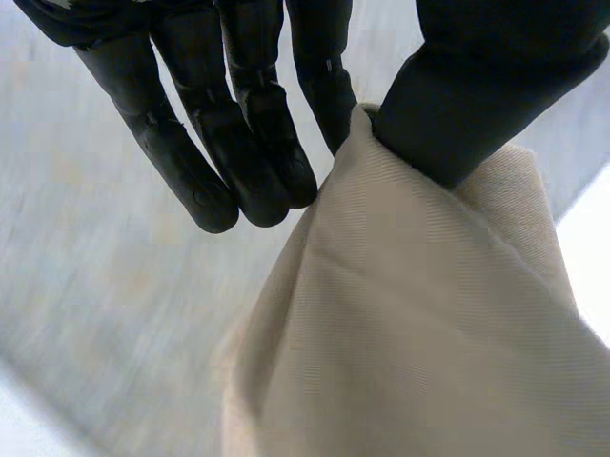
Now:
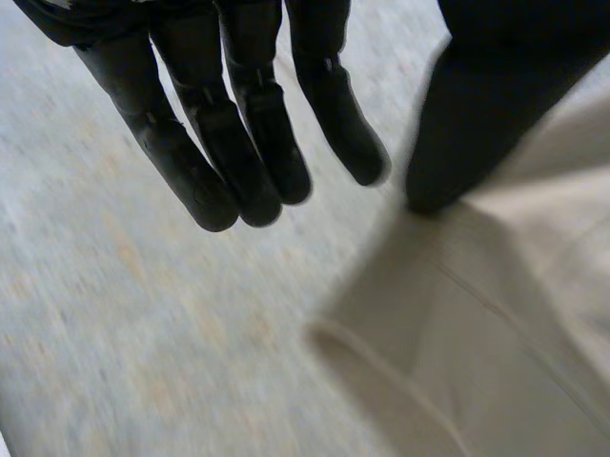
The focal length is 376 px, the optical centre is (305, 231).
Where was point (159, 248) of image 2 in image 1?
[98, 165]
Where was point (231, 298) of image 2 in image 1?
[179, 204]
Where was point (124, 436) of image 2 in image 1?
[102, 336]
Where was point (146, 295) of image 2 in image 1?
[94, 211]
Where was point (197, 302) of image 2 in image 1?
[148, 211]
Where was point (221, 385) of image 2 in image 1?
[184, 279]
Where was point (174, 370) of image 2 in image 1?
[138, 273]
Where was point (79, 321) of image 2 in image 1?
[28, 243]
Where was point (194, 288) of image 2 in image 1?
[142, 199]
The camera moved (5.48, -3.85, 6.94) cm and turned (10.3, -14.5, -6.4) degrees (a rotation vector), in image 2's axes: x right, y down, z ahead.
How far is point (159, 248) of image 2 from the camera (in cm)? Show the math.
In image 1: (98, 165)
Lens distortion: small
Without the rotation = (98, 165) rotated by (-10.3, 14.5, 6.4) degrees = (215, 221)
Disparity in x = 215 − 159 = 56 px
Pixels from centre = 215 − 305 = -90 px
Depth = (focal length × move right − pixels from centre × move ahead) ÷ disparity = (376 × 5.48 − (-90) × 6.94) ÷ 56 = (2060.48 − (-624.6)) ÷ 56 = 2685.08 ÷ 56 = 47.9 cm
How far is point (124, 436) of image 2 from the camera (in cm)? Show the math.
In image 1: (102, 336)
Lens distortion: small
Without the rotation = (102, 336) rotated by (-10.3, 14.5, 6.4) degrees = (191, 381)
Disparity in x = 191 − 124 = 67 px
Pixels from centre = 191 − 305 = -114 px
Depth = (focal length × move right − pixels from centre × move ahead) ÷ disparity = (376 × 5.48 − (-114) × 6.94) ÷ 67 = (2060.48 − (-791.16)) ÷ 67 = 2851.64 ÷ 67 = 42.6 cm
